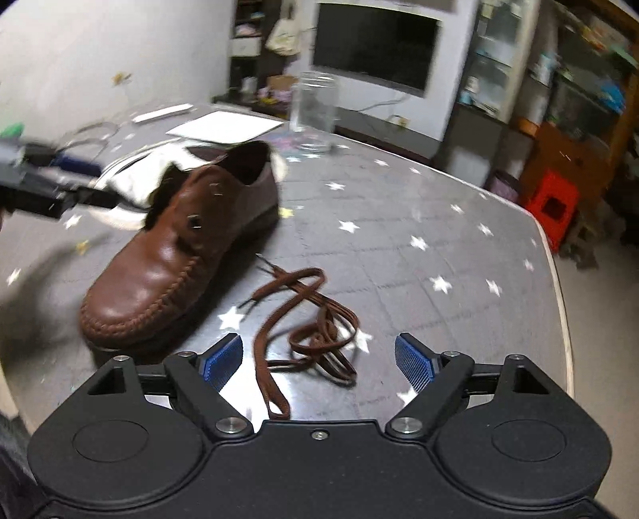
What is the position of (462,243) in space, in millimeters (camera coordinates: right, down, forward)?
(185, -28, 356)

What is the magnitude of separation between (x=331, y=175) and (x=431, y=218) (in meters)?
0.161

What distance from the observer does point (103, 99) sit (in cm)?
139.1

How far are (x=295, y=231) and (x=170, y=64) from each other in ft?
7.667

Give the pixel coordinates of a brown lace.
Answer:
(307, 319)

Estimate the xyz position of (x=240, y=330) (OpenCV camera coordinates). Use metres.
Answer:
(-0.061, 0.050, 0.219)

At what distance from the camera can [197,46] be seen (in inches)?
70.77

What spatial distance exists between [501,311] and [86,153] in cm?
73.7

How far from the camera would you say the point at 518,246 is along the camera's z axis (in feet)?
1.250

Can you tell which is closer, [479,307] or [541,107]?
[479,307]

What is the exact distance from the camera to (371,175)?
0.462 meters

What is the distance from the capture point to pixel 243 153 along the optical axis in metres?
0.290

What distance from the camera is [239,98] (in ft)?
7.583

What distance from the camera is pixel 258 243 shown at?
29.5 cm

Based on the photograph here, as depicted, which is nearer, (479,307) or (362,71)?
(479,307)

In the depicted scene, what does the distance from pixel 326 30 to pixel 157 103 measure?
1907 mm

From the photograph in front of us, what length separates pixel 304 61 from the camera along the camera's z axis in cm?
218.1

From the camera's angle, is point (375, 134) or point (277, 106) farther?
point (277, 106)

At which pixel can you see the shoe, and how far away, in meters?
(179,255), 0.193 meters
